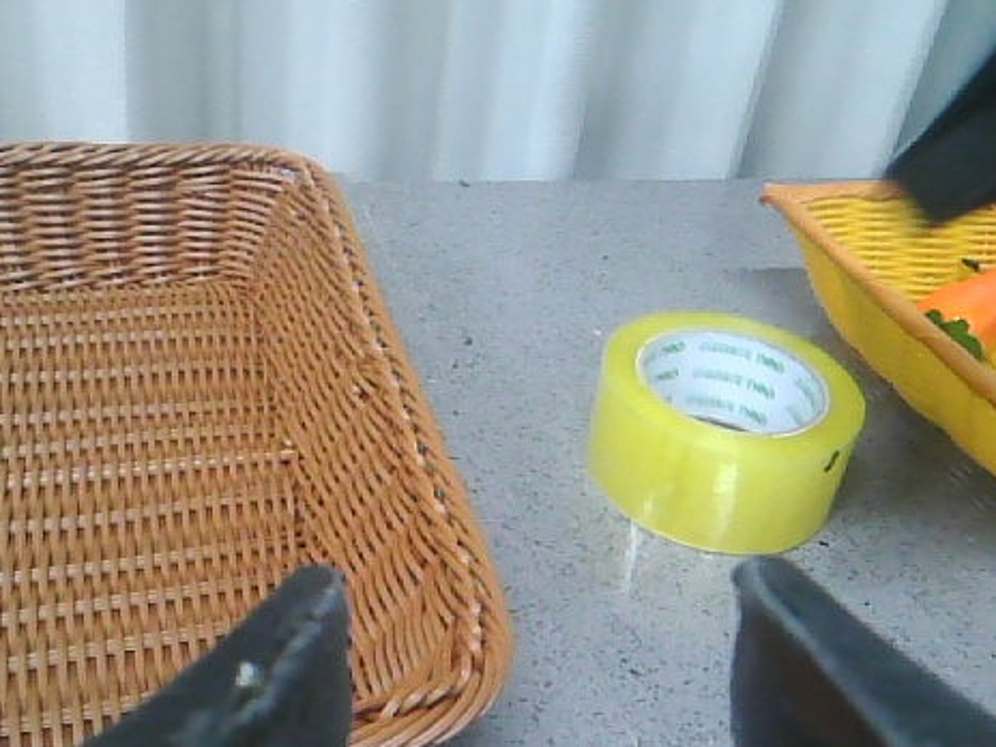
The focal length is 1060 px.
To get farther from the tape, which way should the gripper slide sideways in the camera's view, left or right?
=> left
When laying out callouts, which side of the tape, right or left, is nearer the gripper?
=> left
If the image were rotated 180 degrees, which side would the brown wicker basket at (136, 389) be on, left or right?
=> right
